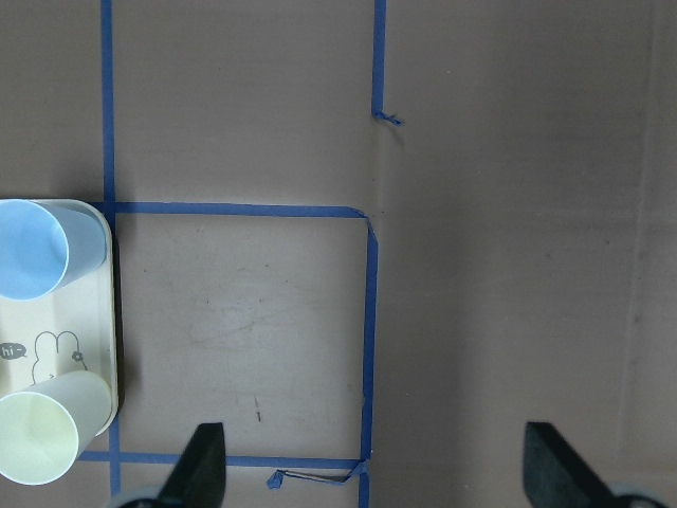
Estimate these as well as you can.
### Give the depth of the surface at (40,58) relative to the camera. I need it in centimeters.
43.4 cm, roughly.

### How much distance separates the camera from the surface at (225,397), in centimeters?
Around 46.2 cm.

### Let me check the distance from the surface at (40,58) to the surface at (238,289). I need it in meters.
Around 0.269 m.

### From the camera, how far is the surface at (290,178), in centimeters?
Looks like 44.1 cm.

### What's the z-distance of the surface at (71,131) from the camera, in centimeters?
I'd say 44.0 cm.

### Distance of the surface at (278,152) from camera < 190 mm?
No.

